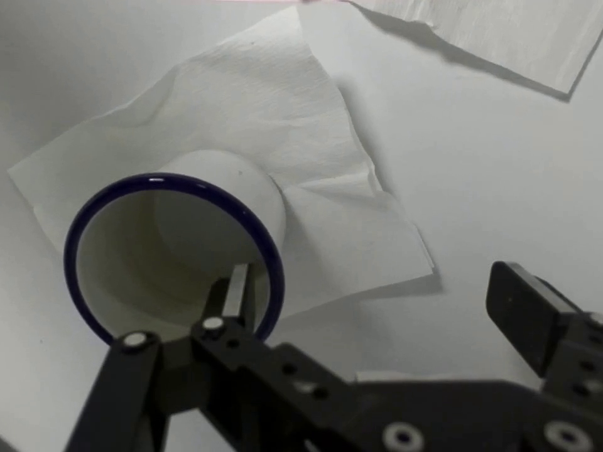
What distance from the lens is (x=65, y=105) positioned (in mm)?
231

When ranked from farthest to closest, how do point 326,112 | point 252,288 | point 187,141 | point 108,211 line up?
point 187,141
point 326,112
point 108,211
point 252,288

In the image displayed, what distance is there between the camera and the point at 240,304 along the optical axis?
5.02 inches

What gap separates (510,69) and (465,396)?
0.180 m

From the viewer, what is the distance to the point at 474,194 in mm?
236

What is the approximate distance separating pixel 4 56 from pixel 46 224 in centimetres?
9.7

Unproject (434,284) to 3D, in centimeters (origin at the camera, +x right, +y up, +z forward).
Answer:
(7.8, -3.5, 25.8)

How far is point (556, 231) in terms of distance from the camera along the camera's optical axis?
0.241m

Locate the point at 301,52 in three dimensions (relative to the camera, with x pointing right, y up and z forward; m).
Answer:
(0.000, 0.073, 0.182)

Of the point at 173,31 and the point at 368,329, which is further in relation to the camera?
the point at 368,329

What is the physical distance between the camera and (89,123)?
9.18 inches

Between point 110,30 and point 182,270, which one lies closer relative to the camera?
point 110,30

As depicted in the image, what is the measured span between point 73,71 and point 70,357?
7.63 inches

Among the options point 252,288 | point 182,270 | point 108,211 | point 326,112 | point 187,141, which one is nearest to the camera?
point 252,288

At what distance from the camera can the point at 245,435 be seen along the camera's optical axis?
0.324ft

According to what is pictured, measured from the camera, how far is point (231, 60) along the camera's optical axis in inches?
8.17

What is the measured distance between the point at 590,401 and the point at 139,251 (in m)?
0.207

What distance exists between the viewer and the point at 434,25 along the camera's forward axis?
0.200m

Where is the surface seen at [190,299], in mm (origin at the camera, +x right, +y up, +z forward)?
(-62, -41, 238)

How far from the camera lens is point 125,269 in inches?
8.35

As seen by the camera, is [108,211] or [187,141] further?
[187,141]

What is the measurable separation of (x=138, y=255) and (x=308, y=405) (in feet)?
0.578
